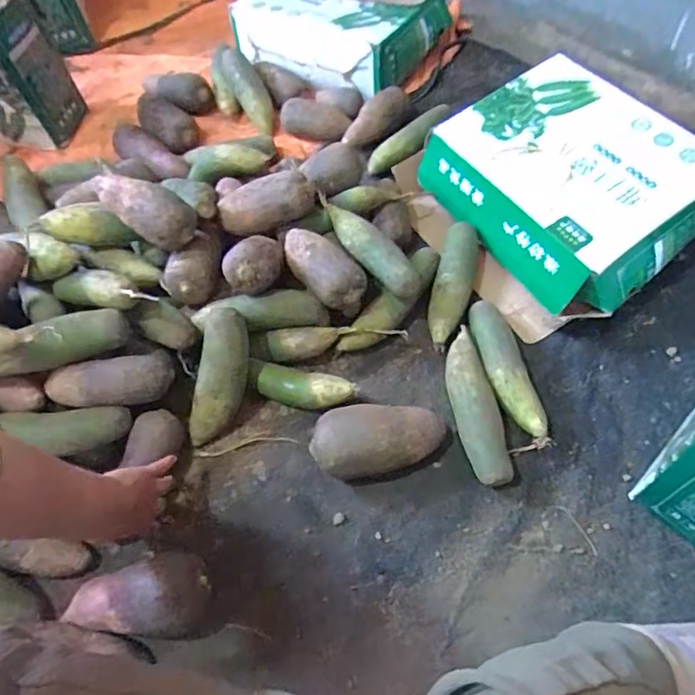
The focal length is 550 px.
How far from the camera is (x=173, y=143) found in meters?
1.008

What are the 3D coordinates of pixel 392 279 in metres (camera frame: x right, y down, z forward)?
(0.062, -0.095, 0.759)

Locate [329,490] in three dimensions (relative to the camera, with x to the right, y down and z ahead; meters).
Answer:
(-0.022, 0.182, 0.710)

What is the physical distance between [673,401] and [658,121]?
0.384m

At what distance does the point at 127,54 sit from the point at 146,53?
4.5 centimetres

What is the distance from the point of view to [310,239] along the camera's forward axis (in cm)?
76.2

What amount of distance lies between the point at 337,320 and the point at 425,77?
0.586 m

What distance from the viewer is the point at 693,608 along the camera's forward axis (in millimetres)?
609

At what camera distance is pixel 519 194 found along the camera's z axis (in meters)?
0.776

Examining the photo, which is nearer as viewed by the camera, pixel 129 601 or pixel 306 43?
pixel 129 601

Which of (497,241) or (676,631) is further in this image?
(497,241)

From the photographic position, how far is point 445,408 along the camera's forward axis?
30.00 inches

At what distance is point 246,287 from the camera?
28.77 inches

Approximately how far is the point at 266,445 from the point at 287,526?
110mm

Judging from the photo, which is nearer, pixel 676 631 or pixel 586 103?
pixel 676 631

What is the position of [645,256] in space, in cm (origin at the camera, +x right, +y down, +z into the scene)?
(38.6, -11.9, 70.4)

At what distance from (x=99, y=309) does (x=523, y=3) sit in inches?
39.16

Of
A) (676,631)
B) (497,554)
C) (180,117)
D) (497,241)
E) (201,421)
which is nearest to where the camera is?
(676,631)

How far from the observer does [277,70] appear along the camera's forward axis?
1.020 meters

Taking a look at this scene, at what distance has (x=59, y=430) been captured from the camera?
0.686 meters

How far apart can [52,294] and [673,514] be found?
0.829 metres

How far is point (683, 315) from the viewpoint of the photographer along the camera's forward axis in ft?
2.517

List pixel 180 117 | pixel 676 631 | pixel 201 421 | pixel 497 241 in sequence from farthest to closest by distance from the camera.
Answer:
pixel 180 117 → pixel 497 241 → pixel 201 421 → pixel 676 631
